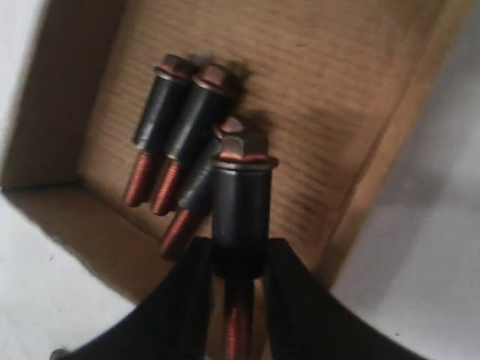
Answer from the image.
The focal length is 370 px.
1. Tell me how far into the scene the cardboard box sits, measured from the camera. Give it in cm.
14.2 cm.
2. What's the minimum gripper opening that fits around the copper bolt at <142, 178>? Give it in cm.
1.1 cm.
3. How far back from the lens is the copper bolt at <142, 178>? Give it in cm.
17.4 cm.
